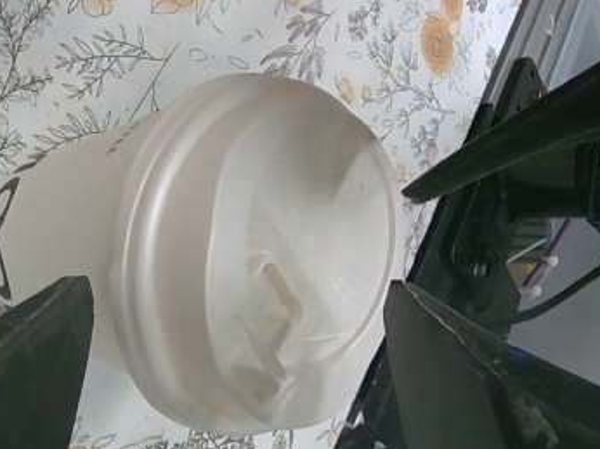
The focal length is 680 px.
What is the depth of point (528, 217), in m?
0.488
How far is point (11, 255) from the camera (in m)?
0.203
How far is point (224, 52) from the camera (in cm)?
31.2
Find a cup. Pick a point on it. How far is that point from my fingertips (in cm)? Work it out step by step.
Where the fingertips would meet: at (238, 296), depth ≈ 14.9 cm
Cup: at (229, 224), depth ≈ 14.1 cm
Forward = object depth - fingertip depth = 14.1 - 14.9 = -0.8 cm
Right of the fingertips ≈ -0.2 cm
Down from the fingertips ≈ -1.6 cm
Straight-line distance = sqrt(forward^2 + right^2 + down^2) = sqrt((-0.8)^2 + (-0.2)^2 + (-1.6)^2) = 1.8 cm
